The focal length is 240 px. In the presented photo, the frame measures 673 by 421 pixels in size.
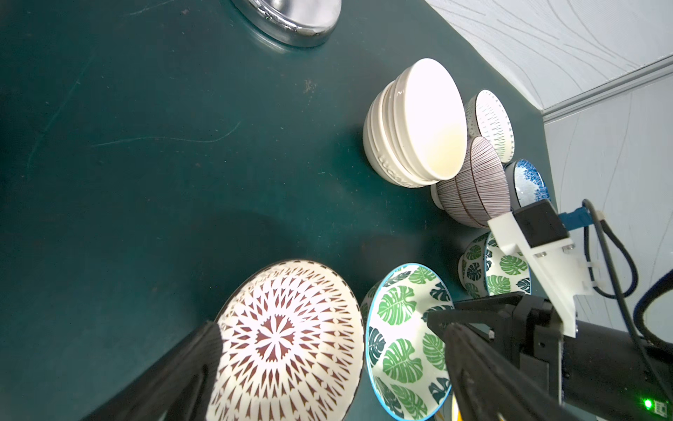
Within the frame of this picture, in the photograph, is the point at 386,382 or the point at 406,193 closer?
the point at 386,382

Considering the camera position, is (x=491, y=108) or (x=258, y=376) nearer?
(x=258, y=376)

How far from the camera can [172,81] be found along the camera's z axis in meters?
0.194

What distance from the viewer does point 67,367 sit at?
0.139 m

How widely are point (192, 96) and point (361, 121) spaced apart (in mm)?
181

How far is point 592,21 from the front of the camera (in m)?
0.470

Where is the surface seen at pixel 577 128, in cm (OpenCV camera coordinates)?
(67.2, -19.6, 64.6)

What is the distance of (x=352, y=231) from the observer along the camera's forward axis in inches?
10.20

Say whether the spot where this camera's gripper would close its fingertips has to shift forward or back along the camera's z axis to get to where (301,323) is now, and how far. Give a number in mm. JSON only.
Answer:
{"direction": "forward", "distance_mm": 104}

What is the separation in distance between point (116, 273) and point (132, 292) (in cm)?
1.6

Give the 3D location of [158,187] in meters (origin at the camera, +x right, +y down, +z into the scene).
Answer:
(-0.131, -0.013, 0.176)

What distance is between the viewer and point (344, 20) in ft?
1.021

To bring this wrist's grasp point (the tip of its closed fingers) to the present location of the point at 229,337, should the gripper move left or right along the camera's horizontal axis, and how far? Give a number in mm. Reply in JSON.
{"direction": "left", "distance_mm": 75}

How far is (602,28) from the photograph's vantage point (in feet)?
1.579

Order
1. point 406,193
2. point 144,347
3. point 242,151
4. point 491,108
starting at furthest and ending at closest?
point 491,108
point 406,193
point 242,151
point 144,347

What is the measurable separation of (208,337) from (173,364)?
1.5 cm

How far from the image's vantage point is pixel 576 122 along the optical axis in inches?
25.60

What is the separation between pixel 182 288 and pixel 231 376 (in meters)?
0.068

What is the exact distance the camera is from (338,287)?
0.602ft

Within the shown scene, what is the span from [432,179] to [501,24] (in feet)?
1.581

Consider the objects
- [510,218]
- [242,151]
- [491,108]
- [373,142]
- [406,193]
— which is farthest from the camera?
[491,108]

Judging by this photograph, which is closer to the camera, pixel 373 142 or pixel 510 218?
pixel 510 218

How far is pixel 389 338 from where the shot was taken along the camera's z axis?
0.251m

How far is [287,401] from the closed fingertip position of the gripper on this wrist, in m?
0.121

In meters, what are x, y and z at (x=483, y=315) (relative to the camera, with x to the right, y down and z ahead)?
(0.127, 0.087, 0.199)

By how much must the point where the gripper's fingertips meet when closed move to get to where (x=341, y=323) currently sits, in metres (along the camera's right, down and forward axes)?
(0.006, 0.039, 0.095)

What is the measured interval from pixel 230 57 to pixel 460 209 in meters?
0.294
